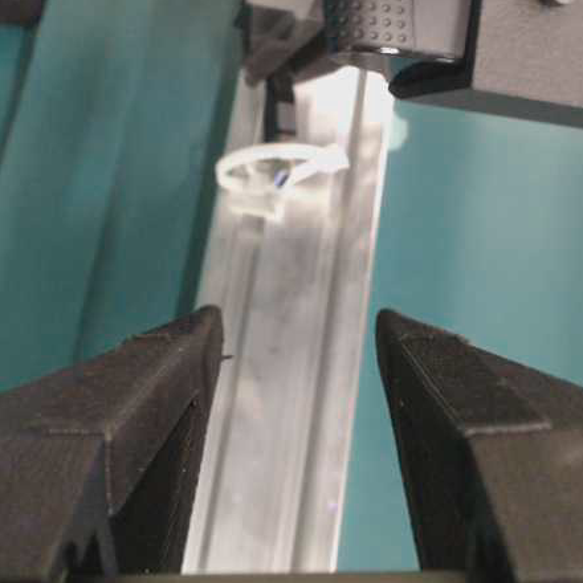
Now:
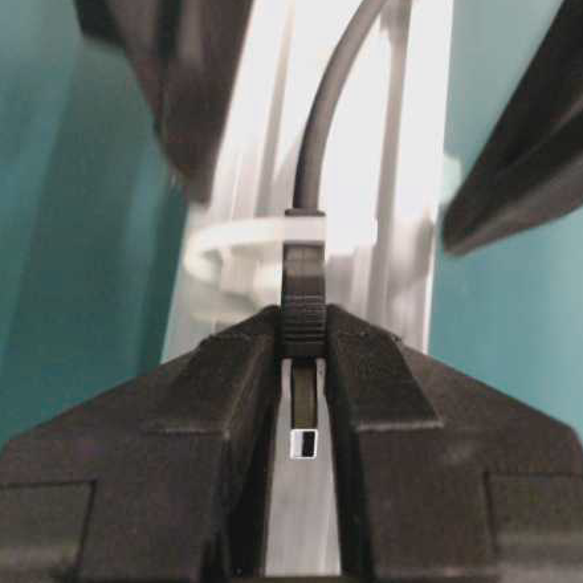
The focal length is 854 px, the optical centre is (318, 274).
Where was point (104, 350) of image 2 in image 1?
[165, 233]
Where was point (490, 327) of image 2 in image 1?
[422, 233]
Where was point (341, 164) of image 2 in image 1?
[326, 118]
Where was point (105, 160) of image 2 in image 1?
[167, 110]
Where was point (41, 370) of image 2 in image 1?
[125, 243]
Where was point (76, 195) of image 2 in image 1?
[147, 132]
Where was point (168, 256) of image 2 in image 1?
[209, 175]
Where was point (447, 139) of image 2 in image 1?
[400, 107]
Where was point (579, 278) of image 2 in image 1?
[484, 204]
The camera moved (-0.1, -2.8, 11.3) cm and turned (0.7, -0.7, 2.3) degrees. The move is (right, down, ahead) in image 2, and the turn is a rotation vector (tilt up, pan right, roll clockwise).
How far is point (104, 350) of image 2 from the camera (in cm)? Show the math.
In image 1: (165, 233)
Lens distortion: small
With the camera's turn undone = (165, 233) rotated by (-0.7, 0.7, -2.3) degrees = (175, 249)
Shift in y = 249 − 350 = -101 px
Pixels from centre = 249 − 274 = -25 px
Depth = (focal length × move down − pixels from centre × move ahead) / shift = (854 × (-2.8) − (-25) × 11.3) / (-101) = (-2391.2 − (-282.5)) / (-101) = -2108.7 / (-101) = 20.9 cm
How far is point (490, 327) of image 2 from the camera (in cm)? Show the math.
In image 1: (422, 233)
Lens distortion: small
With the camera's turn undone = (422, 233) rotated by (-0.7, 0.7, -2.3) degrees = (431, 239)
Shift in y = 239 − 327 = -88 px
Pixels from centre = 239 − 274 = -35 px
Depth = (focal length × move down − pixels from centre × move ahead) / shift = (854 × (-2.8) − (-35) × 11.3) / (-88) = (-2391.2 − (-395.5)) / (-88) = -1995.7 / (-88) = 22.7 cm
